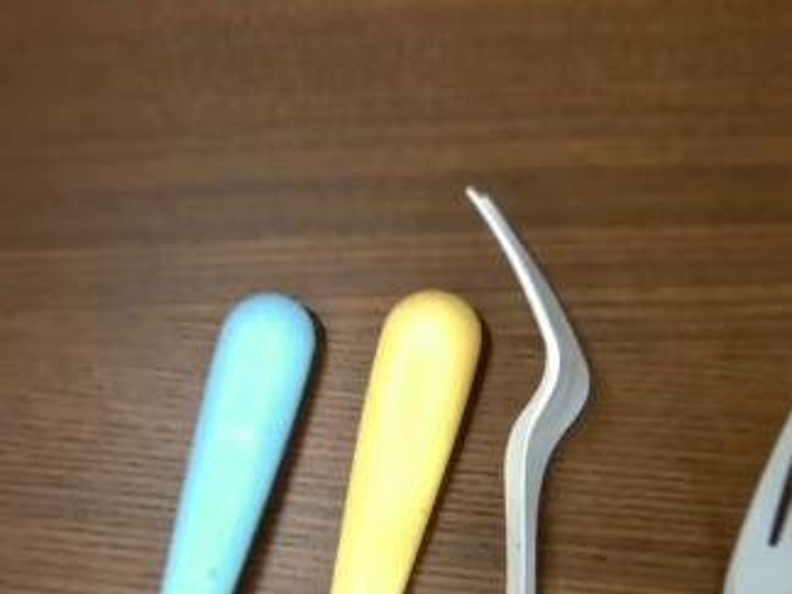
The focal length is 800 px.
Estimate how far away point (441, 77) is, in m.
0.191
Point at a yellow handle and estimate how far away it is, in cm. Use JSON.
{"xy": [431, 338], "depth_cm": 17.0}
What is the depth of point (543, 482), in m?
0.172
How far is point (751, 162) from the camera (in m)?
0.179
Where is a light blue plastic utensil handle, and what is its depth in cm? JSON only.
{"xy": [262, 360], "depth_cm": 17.4}
